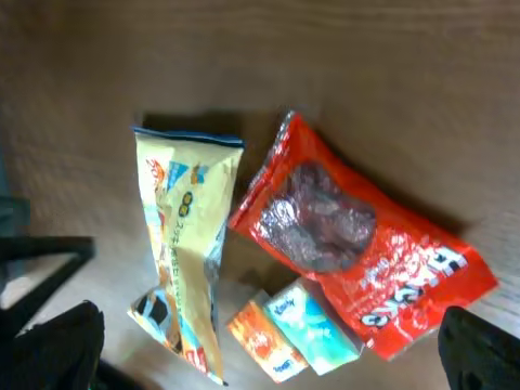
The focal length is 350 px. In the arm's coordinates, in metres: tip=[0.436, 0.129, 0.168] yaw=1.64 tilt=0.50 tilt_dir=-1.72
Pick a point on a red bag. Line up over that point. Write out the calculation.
Red bag: at (394, 269)
Spot straight below the gripper: (392, 173)
Offset right in the picture ≈ 0.014 m
Offset up in the picture ≈ -0.052 m
Picture right, in the arm's axes = (cos(yaw), sin(yaw)) = (cos(1.64), sin(1.64)) = (-0.069, 0.998)
Picture up, in the arm's axes = (-sin(yaw), cos(yaw)) = (-0.998, -0.069)
Move = offset right * picture right + offset up * picture up = 0.014 * (-0.069, 0.998) + (-0.052) * (-0.998, -0.069) = (0.051, 0.018) m
Goal = tip + move = (0.436, 0.129) + (0.051, 0.018) = (0.487, 0.147) m
Length of the move = sqrt(0.051^2 + 0.018^2) = 0.054 m
Lined up already (within 0.02 m)? 0.054 >= 0.02, so no
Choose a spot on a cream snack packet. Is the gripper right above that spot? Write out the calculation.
Cream snack packet: at (187, 160)
Spot straight below the gripper: (392, 173)
Offset right in the picture ≈ -0.161 m
Offset up in the picture ≈ -0.005 m (measured in the arm's xy plane; from this camera angle, the point appears above the landing spot)
Picture right, in the arm's axes = (cos(yaw), sin(yaw)) = (cos(1.64), sin(1.64)) = (-0.069, 0.998)
Picture up, in the arm's axes = (-sin(yaw), cos(yaw)) = (-0.998, -0.069)
Move = offset right * picture right + offset up * picture up = -0.161 * (-0.069, 0.998) + (-0.005) * (-0.998, -0.069) = (0.016, -0.160) m
Goal = tip + move = (0.436, 0.129) + (0.016, -0.160) = (0.452, -0.031) m
Length of the move = sqrt(0.016^2 + (-0.160)^2) = 0.161 m
Lined up (within 0.02 m)? 0.161 >= 0.02, so no
